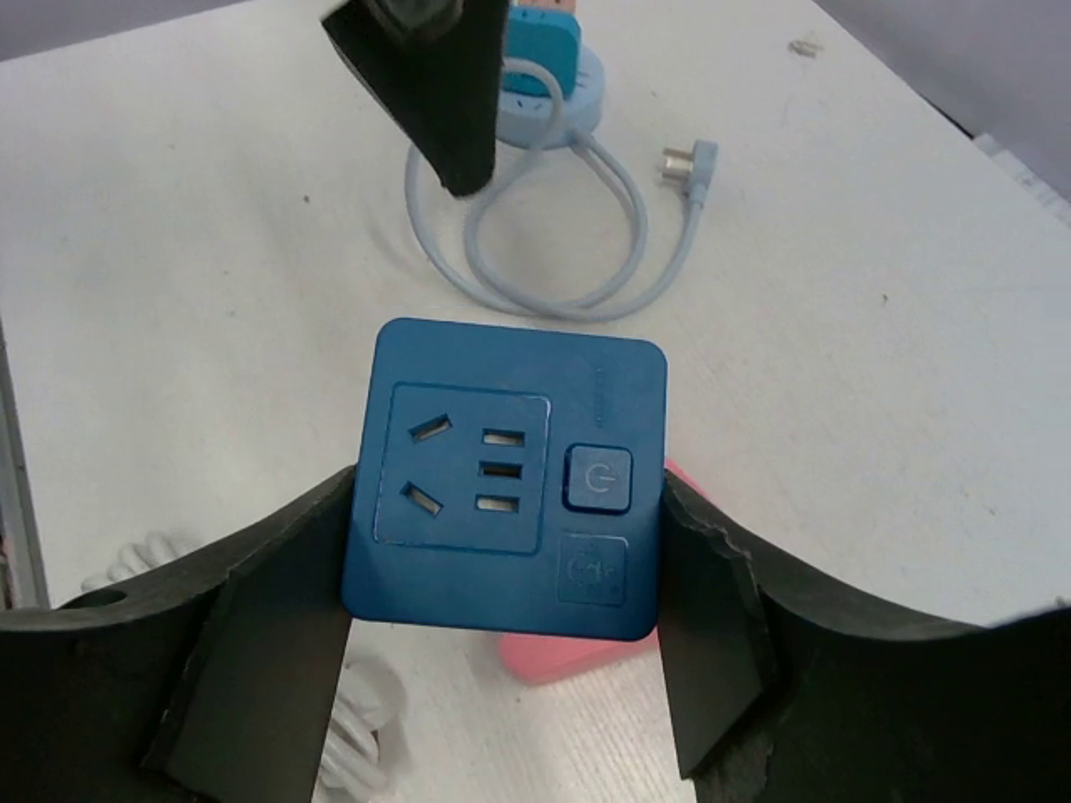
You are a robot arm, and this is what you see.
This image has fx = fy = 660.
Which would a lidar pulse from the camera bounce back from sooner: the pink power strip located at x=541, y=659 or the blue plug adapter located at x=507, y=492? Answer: The blue plug adapter
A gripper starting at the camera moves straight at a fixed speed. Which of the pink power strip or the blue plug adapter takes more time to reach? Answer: The pink power strip
